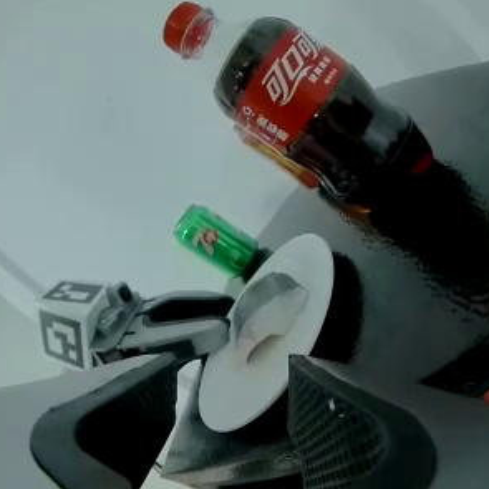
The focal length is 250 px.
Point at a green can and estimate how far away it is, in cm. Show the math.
Position in the image: (203, 231)
Endpoints: (205, 258), (227, 223)
Size in pixels = √((227 − 205)² + (258 − 223)²) = 41 px
True size ≈ 5.6 cm
Depth = focal length × true size / size in pixels = 250 × 5.6 / 41 = 34.1 cm
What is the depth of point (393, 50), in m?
0.36
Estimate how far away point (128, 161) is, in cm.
45.9
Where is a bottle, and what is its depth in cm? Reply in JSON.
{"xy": [282, 87], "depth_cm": 10.0}
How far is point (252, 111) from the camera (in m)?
0.11
